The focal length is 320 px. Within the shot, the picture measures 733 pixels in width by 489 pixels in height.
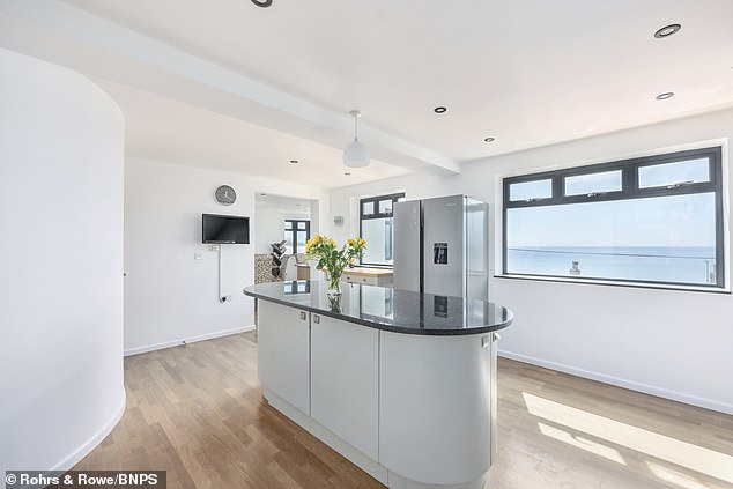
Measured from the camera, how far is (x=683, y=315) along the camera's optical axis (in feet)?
9.25

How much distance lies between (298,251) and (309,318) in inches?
372

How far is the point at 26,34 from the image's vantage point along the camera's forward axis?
148 cm

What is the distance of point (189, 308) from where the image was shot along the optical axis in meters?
4.48

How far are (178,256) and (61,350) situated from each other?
2627 mm

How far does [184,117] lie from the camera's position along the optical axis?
2.79m

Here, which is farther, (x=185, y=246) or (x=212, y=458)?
(x=185, y=246)

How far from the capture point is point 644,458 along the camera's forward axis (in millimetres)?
2023

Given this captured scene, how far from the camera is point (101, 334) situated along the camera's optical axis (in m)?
2.24

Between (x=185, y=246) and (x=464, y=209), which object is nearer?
(x=464, y=209)

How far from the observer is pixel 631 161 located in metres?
3.21

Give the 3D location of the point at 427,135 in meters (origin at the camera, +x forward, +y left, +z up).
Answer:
(3.30, -0.63, 1.14)

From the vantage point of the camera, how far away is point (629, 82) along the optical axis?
219cm

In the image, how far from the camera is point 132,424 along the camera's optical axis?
2.39 metres

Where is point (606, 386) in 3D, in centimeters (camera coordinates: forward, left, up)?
(312, -237, -141)

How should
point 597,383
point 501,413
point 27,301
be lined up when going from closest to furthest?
point 27,301
point 501,413
point 597,383

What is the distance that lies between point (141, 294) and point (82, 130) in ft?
8.62

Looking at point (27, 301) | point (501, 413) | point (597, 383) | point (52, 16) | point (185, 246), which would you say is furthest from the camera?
point (185, 246)

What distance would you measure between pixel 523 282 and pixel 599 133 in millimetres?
1764

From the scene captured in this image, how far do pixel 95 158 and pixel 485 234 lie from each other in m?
3.88

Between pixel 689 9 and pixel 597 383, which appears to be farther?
pixel 597 383

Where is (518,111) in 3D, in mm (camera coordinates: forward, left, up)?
(2676, -1290, 1128)

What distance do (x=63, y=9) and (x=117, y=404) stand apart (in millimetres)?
2606
